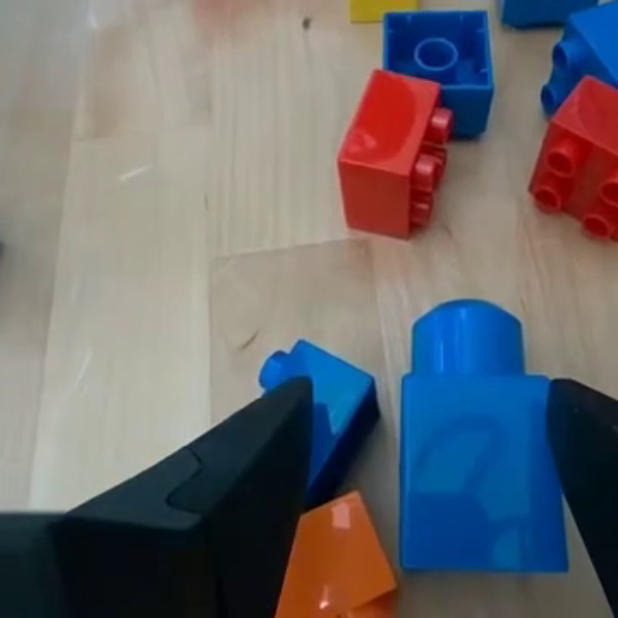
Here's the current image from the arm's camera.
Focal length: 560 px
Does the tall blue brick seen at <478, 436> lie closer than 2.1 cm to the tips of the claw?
Yes

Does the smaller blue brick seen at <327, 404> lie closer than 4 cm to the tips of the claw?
Yes

